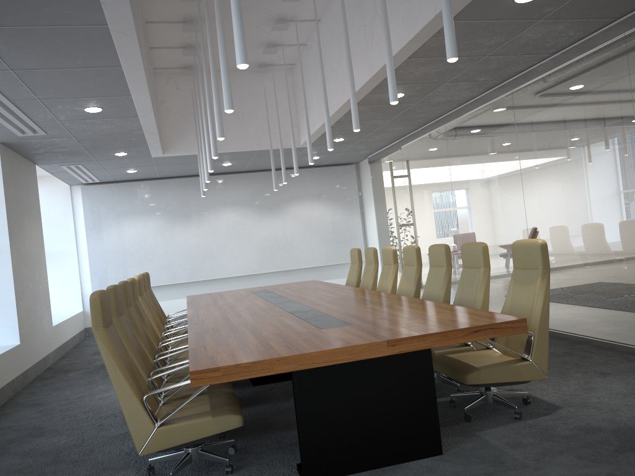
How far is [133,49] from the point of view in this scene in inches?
195

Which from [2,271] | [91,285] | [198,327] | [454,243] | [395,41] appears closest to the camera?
[198,327]

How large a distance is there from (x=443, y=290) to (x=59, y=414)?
4.46m

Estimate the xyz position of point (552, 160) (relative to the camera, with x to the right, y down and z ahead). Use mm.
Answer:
(2941, -975, 6890)

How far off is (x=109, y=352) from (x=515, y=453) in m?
2.85

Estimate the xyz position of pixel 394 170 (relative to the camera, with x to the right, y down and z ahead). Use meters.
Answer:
(1.67, -1.45, 11.88)

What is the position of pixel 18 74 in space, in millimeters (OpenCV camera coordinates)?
(-2880, -1576, 5304)

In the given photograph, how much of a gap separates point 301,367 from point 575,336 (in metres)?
4.72

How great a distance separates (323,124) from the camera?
29.7 ft

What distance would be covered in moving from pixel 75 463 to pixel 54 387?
341 centimetres

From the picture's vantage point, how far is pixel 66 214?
12.6m

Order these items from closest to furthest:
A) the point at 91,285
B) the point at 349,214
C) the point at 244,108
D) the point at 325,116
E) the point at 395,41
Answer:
the point at 395,41, the point at 325,116, the point at 244,108, the point at 91,285, the point at 349,214

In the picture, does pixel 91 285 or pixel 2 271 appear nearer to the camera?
pixel 2 271

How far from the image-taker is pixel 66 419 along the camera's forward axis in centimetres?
584

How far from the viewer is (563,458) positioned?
141 inches

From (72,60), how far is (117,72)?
512 millimetres

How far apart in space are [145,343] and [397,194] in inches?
301

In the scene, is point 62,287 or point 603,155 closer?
point 603,155

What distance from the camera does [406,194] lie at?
449 inches

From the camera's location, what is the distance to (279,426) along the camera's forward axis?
15.9 feet

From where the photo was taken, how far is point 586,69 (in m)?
6.16

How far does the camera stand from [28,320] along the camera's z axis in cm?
834

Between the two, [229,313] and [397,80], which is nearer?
[229,313]
